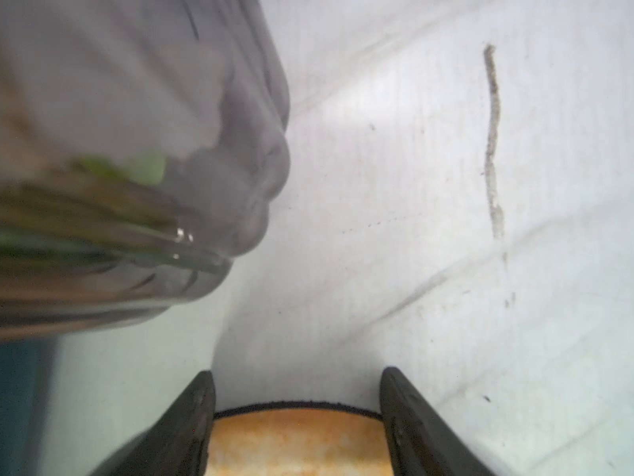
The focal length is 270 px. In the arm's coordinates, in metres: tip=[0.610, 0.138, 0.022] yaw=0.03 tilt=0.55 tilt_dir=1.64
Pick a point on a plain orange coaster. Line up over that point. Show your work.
Plain orange coaster: at (298, 446)
Going straight down, the gripper lands at: (298, 383)
Error right in the picture ~ 0.000 m
Error up in the picture ~ -0.020 m
Picture right, in the arm's axes = (cos(yaw), sin(yaw)) = (cos(0.03), sin(0.03)) = (1.000, 0.030)
Picture up, in the arm's axes = (-sin(yaw), cos(yaw)) = (-0.030, 1.000)
Move = error right * picture right + error up * picture up = 0.000 * (1.000, 0.030) + (-0.020) * (-0.030, 1.000) = (0.001, -0.020) m
New position = tip + move = (0.610, 0.138) + (0.001, -0.020) = (0.611, 0.118) m
Distance to move = sqrt(0.001**2 + (-0.020)**2) = 0.02002 m
Lined up before the move (within 0.02 m)? 0.02002 >= 0.02, so no
